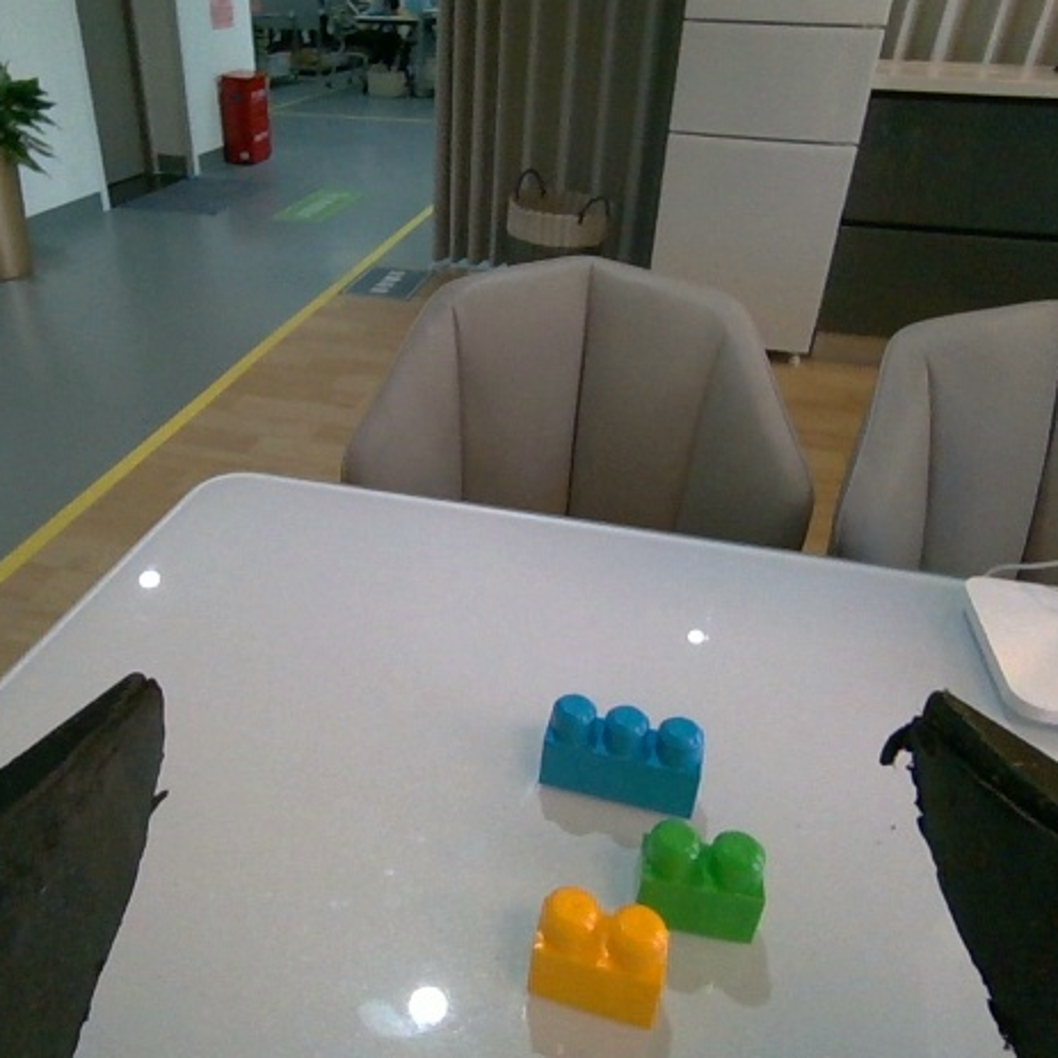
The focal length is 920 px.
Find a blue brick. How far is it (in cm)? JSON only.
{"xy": [615, 759], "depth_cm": 54.5}
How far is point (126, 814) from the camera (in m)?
0.090
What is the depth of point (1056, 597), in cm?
75.0
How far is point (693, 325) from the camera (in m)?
0.867
